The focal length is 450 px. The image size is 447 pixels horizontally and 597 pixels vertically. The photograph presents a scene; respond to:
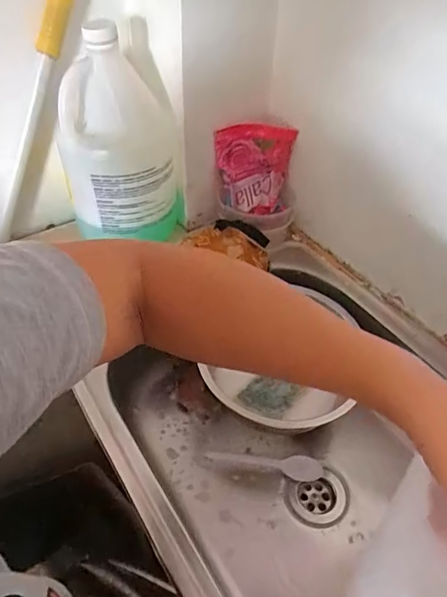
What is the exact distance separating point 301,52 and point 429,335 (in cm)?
42.0

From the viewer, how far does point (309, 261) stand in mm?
662

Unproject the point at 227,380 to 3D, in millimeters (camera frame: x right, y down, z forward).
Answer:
(5, 109, 604)

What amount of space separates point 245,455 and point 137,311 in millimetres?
355

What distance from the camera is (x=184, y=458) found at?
0.579 meters

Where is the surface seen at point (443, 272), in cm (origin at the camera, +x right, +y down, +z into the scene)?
(35.7, -4.2, 73.8)

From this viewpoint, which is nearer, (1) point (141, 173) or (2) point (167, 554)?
(2) point (167, 554)

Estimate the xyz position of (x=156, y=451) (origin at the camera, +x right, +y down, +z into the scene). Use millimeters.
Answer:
(-86, 197, 586)

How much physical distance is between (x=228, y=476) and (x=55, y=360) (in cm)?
39.8

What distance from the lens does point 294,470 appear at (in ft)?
1.871

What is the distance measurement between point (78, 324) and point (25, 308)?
0.029m

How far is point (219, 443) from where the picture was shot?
0.591m

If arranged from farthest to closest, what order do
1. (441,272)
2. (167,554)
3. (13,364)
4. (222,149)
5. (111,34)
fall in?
1. (441,272)
2. (222,149)
3. (111,34)
4. (167,554)
5. (13,364)

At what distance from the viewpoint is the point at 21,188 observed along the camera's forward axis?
0.682 m

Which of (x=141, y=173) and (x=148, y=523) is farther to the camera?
(x=141, y=173)

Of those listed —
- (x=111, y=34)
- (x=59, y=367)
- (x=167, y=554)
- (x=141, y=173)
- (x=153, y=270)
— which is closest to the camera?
(x=59, y=367)

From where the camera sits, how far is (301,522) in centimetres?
53.4

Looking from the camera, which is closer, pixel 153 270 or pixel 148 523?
pixel 153 270

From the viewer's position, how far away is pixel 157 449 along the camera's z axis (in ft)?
1.934

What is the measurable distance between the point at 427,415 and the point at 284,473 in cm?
31.5

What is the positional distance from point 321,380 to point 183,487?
321mm

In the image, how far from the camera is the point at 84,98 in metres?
0.540

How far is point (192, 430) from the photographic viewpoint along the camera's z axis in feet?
1.986
